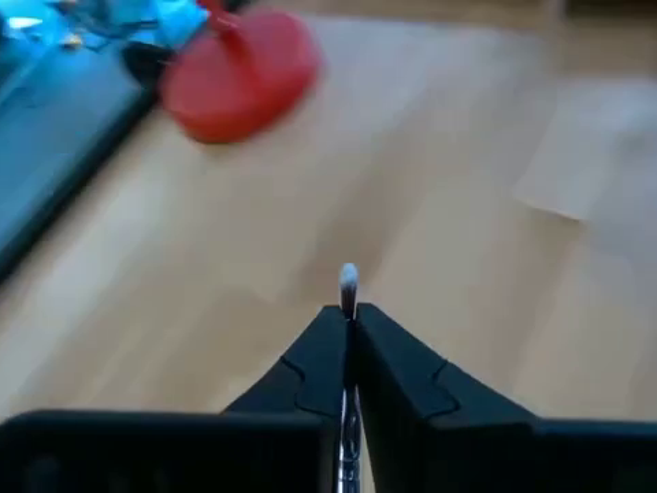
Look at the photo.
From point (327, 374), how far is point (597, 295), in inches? ~9.0 in
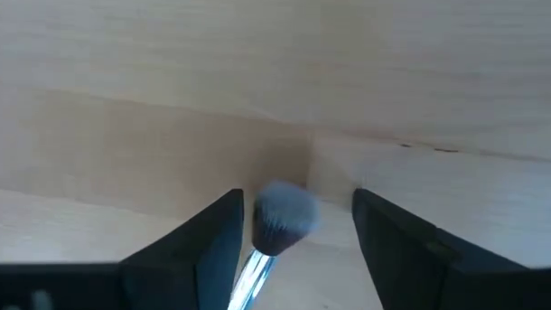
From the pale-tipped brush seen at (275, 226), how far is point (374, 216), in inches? ~1.4 in
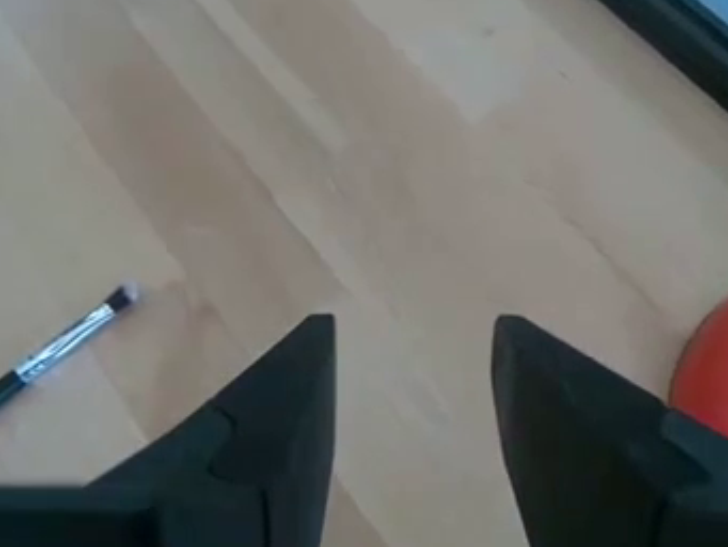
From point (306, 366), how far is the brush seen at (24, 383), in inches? ~8.6 in
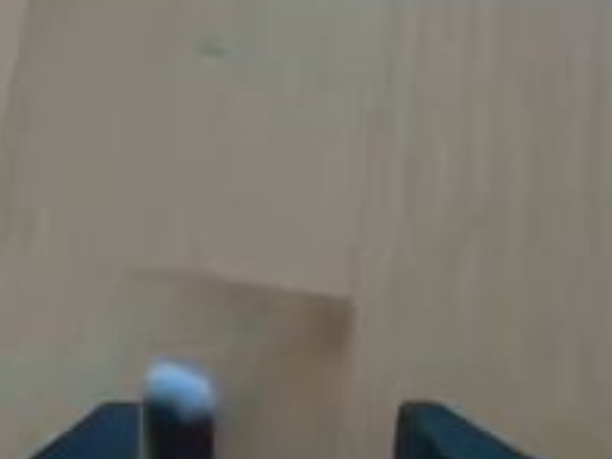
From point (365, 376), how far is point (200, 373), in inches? ~0.9 in
